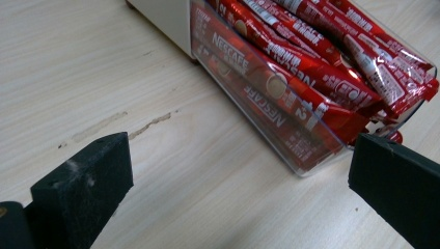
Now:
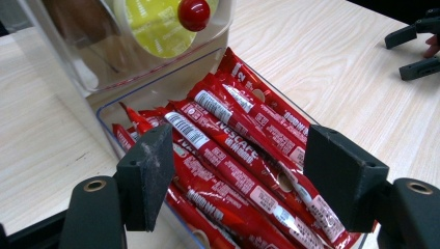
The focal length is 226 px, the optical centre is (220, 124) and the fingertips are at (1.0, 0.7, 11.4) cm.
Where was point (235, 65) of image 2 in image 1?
out of view
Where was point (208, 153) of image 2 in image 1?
[279, 28]
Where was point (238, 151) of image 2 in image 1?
[305, 34]
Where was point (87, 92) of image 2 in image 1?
out of view
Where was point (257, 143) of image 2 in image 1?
[326, 22]
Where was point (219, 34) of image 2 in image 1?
out of view
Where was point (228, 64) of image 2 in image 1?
out of view
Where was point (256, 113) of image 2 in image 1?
[323, 6]
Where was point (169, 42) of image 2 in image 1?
out of view
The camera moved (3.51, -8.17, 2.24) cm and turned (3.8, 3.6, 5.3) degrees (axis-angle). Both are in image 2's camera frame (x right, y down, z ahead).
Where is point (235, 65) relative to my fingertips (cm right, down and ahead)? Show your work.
Match in image 1: out of view, so can't triangulate
Depth by eye ≈ 19.4 cm
Right of the camera = (x − centre x) × depth ÷ focal length = (235 − 220) × 19.4 ÷ 226 = 1.3 cm
Down from the camera = (y − centre y) × depth ÷ focal length = (65 − 124) × 19.4 ÷ 226 = -5.1 cm
From the fingertips = (right, down, depth) − fingertips = (1.3, -5.1, 19.4) − (1.0, 0.7, 11.4) = (0.3, -5.8, 8.0) cm
Between the fingers? no
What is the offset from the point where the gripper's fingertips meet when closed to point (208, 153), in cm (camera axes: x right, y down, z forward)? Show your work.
Match in image 1: (279, 28)
Lens distortion: small
Corrected for the turn = (279, 28) rotated by (-3.8, -3.6, -5.3) degrees = (255, 42)
Parallax in y = 42 − 153 = -111 px
Pixels from centre = 42 − 124 = -82 px
Depth = (focal length × move down − pixels from centre × move ahead) ÷ parallax = (226 × (-8.17) − (-82) × 2.24) ÷ (-111) = (-1846.42 − (-183.68)) ÷ (-111) = -1662.74 ÷ (-111) = 15.0 cm
Right of the camera = (x − centre x) × depth ÷ focal length = (208 − 220) × 15.0 ÷ 226 = -0.8 cm
Down from the camera = (y − centre y) × depth ÷ focal length = (153 − 124) × 15.0 ÷ 226 = 1.9 cm
From the fingertips = (right, down, depth) − fingertips = (-0.8, 1.9, 15.0) − (1.0, 0.7, 11.4) = (-1.8, 1.2, 3.6) cm
Between the fingers? no
